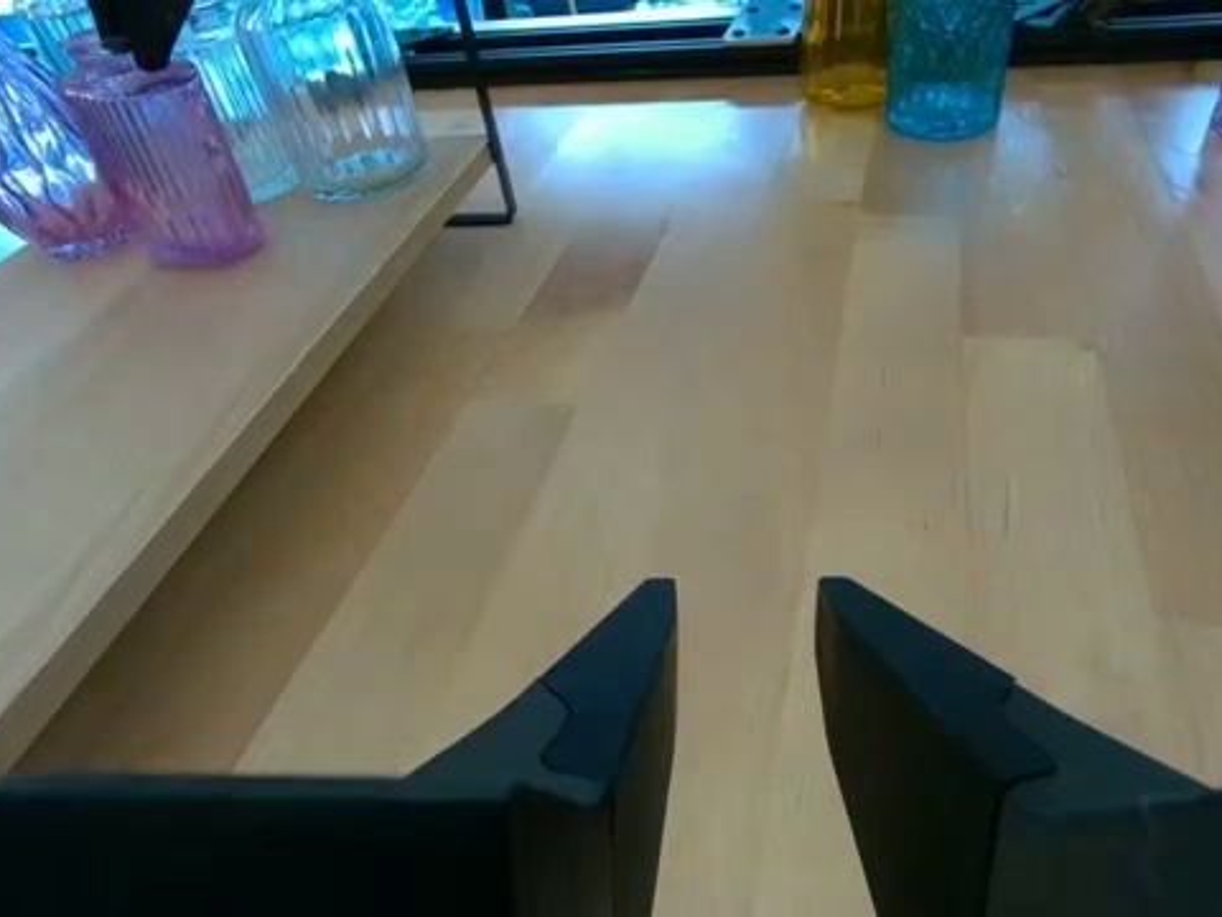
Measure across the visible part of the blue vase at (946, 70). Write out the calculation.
True span ~ 6.1 cm
Endpoints: (887, 70), (1004, 70)
Apparent span = 1004 - 887 = 117 px
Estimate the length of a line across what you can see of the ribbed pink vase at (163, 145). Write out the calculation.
True span ~ 4.4 cm
Endpoints: (110, 170), (216, 121)
Apparent span = sqrt((216 - 110)**2 + (170 - 121)**2) = 117 px
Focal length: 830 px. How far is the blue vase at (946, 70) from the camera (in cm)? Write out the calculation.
Distance from the camera = focal length * true span / apparent span = 830 * 6.1 / 117 = 43.3 cm
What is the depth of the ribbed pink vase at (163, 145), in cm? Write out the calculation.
Distance from the camera = focal length * true span / apparent span = 830 * 4.4 / 117 = 31.2 cm
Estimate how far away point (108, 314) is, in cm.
32.1
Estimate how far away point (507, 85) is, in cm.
59.9
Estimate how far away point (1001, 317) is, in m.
0.33
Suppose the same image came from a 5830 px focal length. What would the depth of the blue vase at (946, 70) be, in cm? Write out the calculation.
Distance from the camera = focal length * true span / apparent span = 5830 * 6.1 / 117 = 304.0 cm
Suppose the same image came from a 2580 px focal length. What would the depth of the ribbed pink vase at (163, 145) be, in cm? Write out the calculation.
Distance from the camera = focal length * true span / apparent span = 2580 * 4.4 / 117 = 97.0 cm
